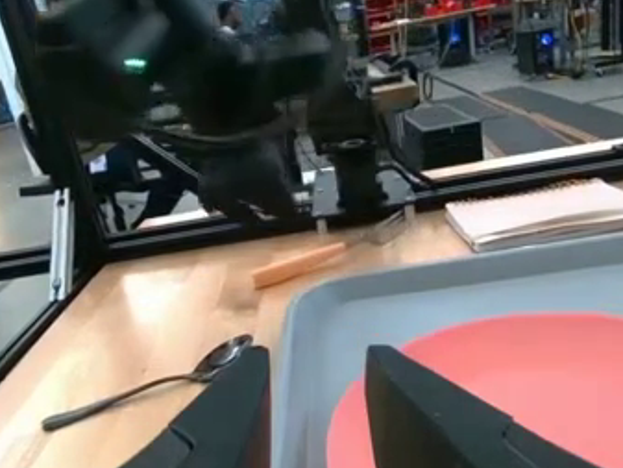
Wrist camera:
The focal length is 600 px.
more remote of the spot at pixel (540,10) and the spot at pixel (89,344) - the spot at pixel (540,10)
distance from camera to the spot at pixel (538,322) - 43cm
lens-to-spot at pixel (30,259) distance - 82cm
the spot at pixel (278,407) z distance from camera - 38cm
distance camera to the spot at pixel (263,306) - 58cm
